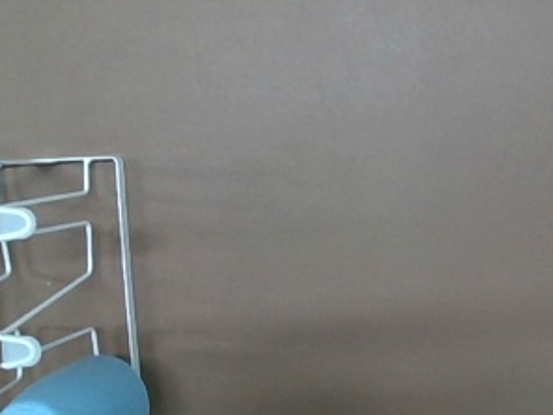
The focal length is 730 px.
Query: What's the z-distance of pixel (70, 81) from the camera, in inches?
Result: About 23.4 in.
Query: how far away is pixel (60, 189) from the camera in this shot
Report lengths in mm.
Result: About 604 mm.
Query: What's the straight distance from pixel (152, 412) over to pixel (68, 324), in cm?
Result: About 10.0 cm.
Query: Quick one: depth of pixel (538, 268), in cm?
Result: About 56.0 cm.
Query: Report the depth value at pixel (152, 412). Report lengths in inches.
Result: About 24.1 in.
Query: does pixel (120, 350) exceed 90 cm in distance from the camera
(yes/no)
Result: No.
